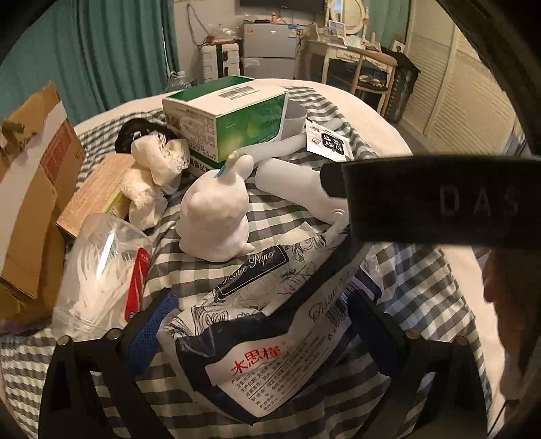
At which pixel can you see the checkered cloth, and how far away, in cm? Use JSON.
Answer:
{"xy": [423, 297], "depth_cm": 12.5}

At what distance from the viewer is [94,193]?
0.145 meters

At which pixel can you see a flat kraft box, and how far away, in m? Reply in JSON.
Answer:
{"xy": [95, 192], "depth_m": 0.145}

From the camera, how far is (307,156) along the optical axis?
208mm

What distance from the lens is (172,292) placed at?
0.103m

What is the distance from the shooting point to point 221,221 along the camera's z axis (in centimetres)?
11.2

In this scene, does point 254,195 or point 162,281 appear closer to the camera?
point 162,281

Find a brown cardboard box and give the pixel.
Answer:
(30,189)

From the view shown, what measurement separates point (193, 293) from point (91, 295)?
71 mm

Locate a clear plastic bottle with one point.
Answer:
[101, 277]

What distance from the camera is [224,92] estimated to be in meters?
0.141

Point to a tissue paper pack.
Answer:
(271, 338)

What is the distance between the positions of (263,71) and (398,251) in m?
1.581

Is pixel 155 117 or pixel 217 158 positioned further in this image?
pixel 155 117

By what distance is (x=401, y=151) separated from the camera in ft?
0.770

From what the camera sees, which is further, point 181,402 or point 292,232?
point 292,232

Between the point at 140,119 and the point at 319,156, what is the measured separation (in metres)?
0.201

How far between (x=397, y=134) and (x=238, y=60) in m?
1.378

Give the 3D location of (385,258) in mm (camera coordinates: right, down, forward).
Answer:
(96, 21, 141)

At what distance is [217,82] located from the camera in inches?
6.19

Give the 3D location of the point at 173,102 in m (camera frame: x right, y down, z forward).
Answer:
(-0.071, -0.102, 0.132)

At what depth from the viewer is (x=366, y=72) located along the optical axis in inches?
42.18
